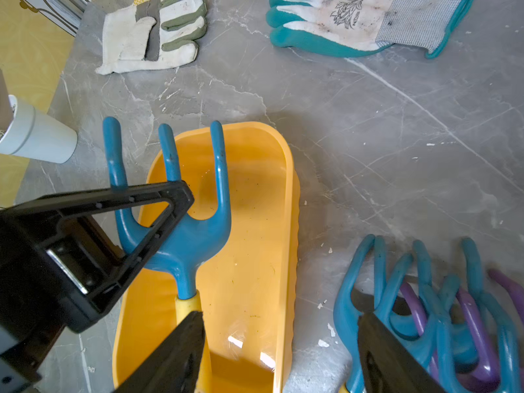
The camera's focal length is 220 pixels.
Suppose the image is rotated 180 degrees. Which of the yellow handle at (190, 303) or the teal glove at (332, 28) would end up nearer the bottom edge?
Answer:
the teal glove
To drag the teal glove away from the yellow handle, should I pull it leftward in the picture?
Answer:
no
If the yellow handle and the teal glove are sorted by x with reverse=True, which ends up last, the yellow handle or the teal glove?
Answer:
the yellow handle
